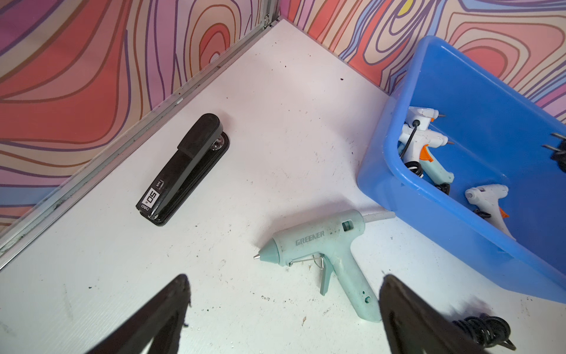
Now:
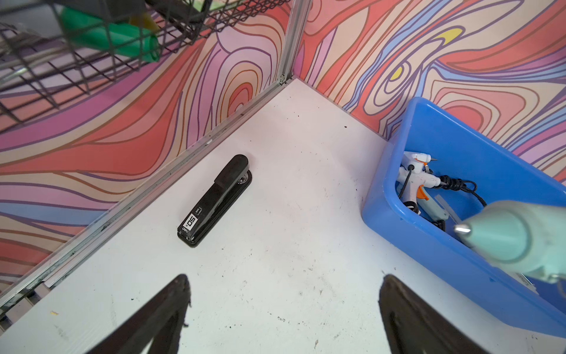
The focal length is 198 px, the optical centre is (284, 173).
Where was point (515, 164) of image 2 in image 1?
[535, 116]
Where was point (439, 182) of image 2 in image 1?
[447, 141]
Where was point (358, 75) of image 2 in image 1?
[358, 12]
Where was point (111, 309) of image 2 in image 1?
[66, 300]
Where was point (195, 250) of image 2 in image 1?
[163, 229]
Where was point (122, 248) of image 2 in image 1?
[73, 231]
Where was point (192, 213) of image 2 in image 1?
[152, 188]
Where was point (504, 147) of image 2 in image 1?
[527, 98]
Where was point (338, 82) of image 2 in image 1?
[334, 22]
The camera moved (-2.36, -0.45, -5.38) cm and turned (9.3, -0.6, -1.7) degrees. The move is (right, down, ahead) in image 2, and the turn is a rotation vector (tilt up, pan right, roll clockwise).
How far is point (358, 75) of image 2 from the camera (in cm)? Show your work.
Same point in image 1: (358, 12)
Lens distortion: small, but non-square pixels can throw off triangulation
Estimated depth: about 51.6 cm
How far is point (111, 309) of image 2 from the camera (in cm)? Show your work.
Same point in image 1: (66, 300)
Lens distortion: small, but non-square pixels can throw off triangulation
Estimated depth: about 24.9 cm
